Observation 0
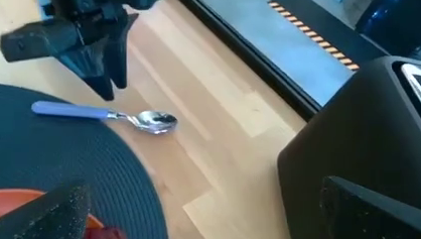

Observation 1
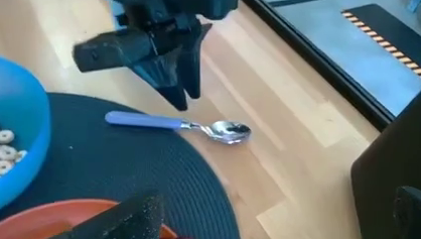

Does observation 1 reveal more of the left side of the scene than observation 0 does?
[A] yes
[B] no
[A] yes
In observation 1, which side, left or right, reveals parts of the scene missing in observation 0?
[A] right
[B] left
[B] left
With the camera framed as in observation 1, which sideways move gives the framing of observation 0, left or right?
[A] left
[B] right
[B] right
